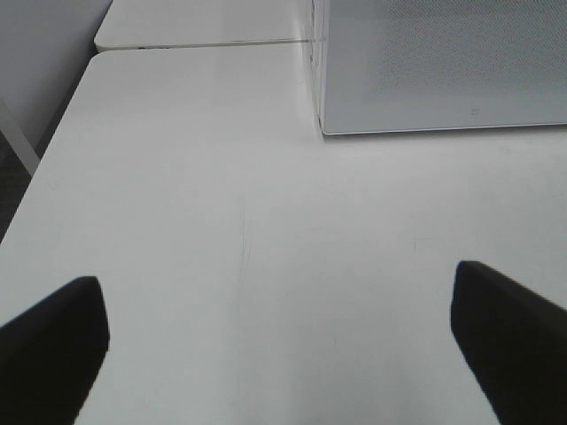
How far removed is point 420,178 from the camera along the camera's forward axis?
0.491 m

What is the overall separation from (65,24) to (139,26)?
12.5 centimetres

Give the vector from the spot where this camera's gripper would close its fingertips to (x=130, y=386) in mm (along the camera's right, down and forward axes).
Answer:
(-123, 125, 237)

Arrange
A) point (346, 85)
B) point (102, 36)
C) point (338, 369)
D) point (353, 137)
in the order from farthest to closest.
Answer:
point (102, 36) > point (353, 137) > point (346, 85) > point (338, 369)

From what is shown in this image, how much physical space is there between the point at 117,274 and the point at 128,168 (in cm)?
15.0

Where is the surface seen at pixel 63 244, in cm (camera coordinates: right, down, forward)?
(-22.7, 5.4, 45.8)

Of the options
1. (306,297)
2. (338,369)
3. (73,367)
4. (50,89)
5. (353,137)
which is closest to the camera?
(73,367)

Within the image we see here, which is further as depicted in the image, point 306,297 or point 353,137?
point 353,137

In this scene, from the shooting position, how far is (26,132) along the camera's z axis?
592mm

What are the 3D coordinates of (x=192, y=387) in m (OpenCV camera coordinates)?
(-0.072, 0.156, 0.355)

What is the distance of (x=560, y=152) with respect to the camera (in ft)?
1.654

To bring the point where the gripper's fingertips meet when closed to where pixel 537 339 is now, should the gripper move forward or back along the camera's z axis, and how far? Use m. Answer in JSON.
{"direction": "back", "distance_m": 0.034}

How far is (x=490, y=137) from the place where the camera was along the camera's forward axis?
1.730ft

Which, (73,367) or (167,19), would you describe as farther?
(167,19)

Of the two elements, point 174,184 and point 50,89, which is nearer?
point 174,184

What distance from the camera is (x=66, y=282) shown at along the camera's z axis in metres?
0.427

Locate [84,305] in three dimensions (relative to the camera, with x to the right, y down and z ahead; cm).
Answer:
(-4.9, 2.8, 10.8)

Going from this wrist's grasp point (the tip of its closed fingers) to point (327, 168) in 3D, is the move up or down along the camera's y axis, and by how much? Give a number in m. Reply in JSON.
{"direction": "up", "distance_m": 0.060}

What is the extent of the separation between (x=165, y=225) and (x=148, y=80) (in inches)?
11.13

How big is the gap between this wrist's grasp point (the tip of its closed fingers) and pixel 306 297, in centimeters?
29.0

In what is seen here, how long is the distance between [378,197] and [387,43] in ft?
0.518

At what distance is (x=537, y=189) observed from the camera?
0.472 m

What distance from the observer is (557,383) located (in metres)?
0.081

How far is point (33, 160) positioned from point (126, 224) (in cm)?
24.6

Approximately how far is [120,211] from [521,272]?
41.0 cm

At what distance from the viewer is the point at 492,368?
104mm

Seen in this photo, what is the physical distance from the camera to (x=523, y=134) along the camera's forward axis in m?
0.528
